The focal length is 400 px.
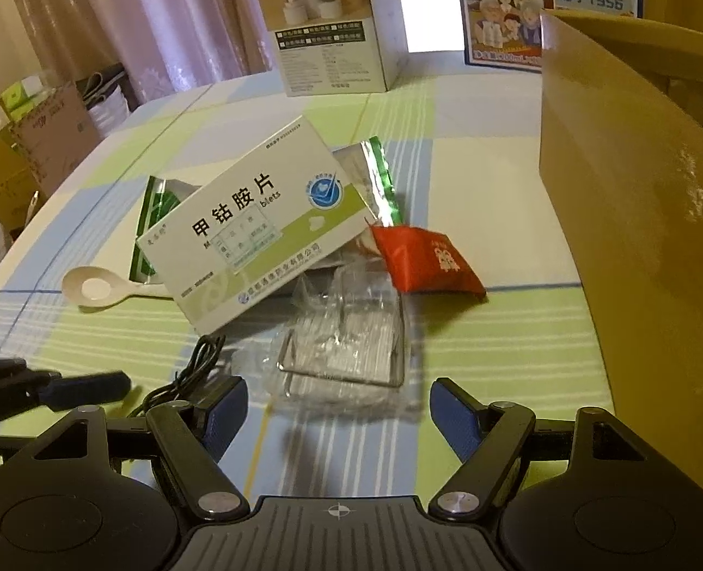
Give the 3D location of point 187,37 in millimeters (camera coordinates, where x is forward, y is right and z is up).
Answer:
(1168, -572, 880)

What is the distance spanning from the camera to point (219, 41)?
1183 millimetres

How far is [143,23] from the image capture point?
3.673ft

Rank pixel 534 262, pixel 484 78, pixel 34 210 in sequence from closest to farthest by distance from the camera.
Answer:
pixel 534 262, pixel 484 78, pixel 34 210

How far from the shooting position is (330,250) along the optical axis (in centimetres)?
21.1

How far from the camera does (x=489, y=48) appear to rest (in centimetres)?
41.7

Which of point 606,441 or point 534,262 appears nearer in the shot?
point 606,441

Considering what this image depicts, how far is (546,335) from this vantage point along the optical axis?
0.190m

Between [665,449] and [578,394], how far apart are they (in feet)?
0.216

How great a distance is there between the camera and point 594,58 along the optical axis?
13.2cm

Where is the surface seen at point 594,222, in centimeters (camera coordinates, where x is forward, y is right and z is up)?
(17.4, 12.0, 3.1)

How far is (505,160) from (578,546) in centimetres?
30.1

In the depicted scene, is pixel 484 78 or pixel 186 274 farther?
pixel 484 78

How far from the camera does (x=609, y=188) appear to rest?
0.488ft

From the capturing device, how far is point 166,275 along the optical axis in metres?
0.211

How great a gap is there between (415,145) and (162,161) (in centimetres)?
28.5

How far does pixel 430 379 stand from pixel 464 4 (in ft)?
1.440

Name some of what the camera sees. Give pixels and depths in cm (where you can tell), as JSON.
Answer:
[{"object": "humidifier carton", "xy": [335, 13], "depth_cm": 36.3}, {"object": "green leaf foil pouch", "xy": [154, 216]}, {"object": "beige spoon", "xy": [99, 286], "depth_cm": 28.1}, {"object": "clear plastic package", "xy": [345, 346]}, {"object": "large open cardboard box", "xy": [666, 249], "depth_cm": 10.5}, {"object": "coiled black audio cable", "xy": [192, 367]}]
